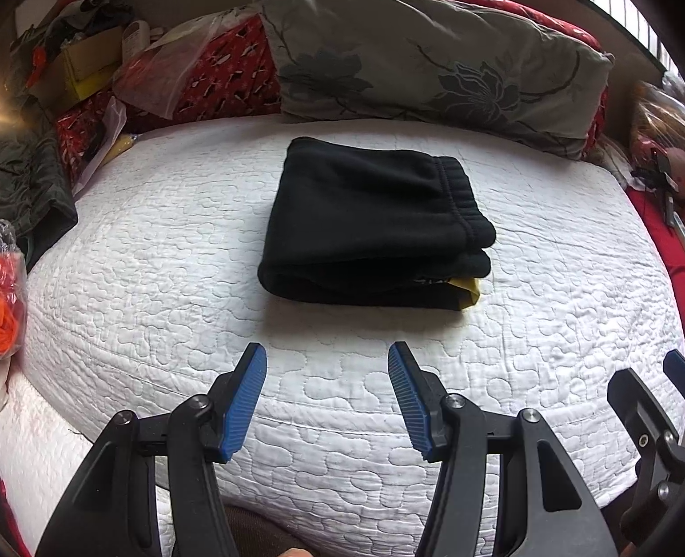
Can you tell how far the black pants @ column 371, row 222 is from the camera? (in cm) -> 18.4 centimetres
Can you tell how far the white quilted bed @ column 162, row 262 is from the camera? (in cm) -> 23.9 centimetres
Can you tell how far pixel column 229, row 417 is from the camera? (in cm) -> 7.0 centimetres
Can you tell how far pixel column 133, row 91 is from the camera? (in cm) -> 41.9 centimetres
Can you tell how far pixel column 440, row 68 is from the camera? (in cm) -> 32.4 centimetres
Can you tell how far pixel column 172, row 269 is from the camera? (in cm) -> 23.3 centimetres
